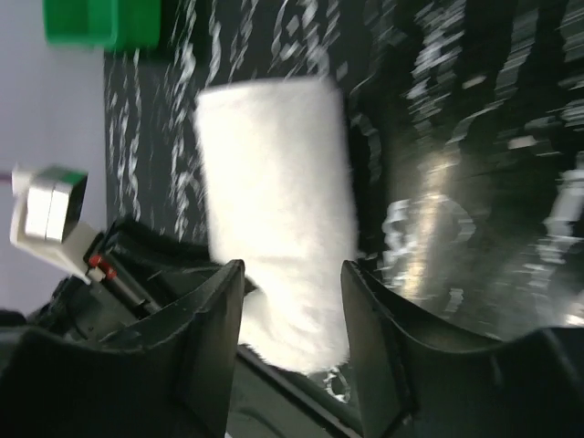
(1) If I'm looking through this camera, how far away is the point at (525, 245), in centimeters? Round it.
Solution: Roughly 22 centimeters.
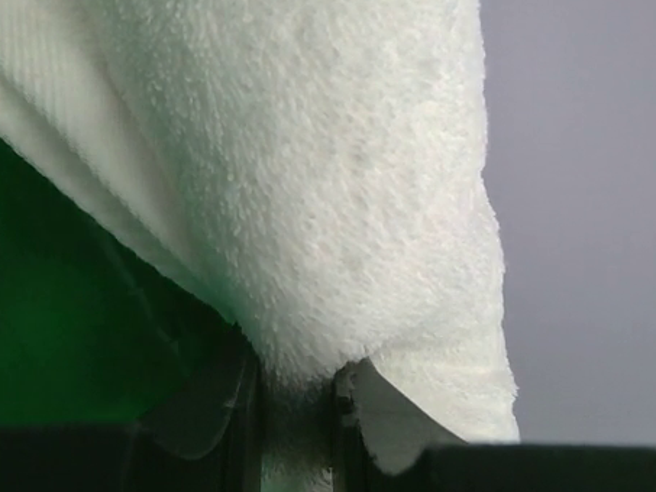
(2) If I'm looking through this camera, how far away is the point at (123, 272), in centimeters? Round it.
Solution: Roughly 20 centimeters.
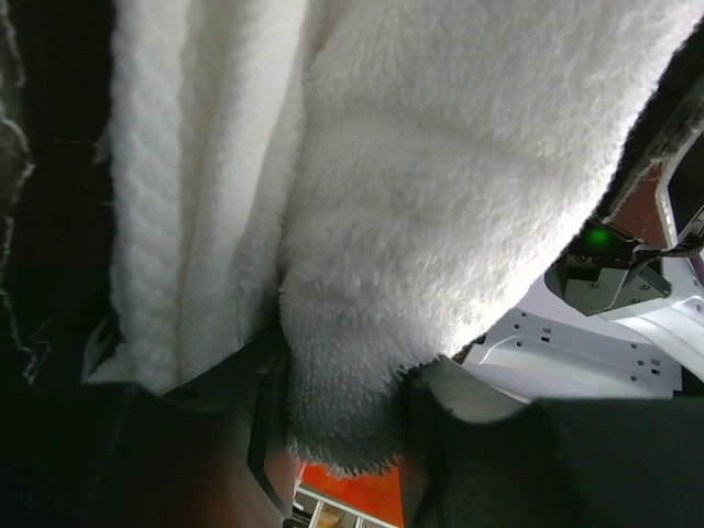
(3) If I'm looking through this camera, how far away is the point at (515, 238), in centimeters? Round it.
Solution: Roughly 10 centimeters.
